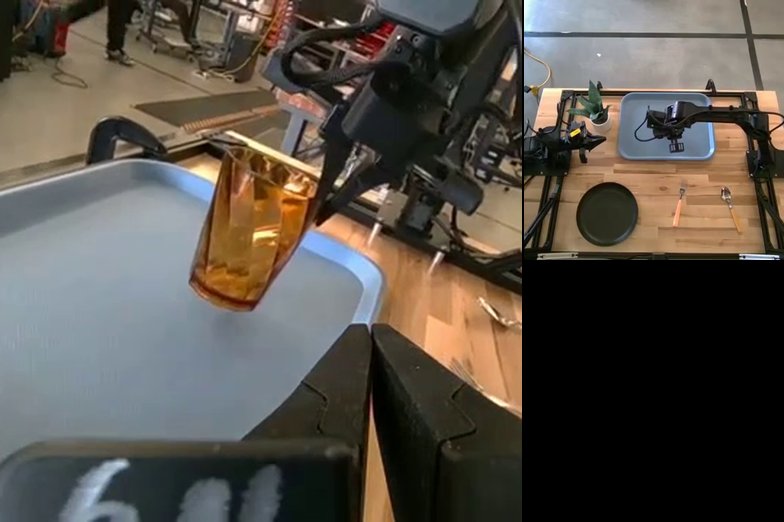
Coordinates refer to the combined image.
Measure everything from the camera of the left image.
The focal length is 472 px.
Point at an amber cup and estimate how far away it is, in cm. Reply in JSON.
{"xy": [251, 229], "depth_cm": 35.6}
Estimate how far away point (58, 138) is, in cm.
268.5
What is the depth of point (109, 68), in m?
4.300
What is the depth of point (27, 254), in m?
0.388
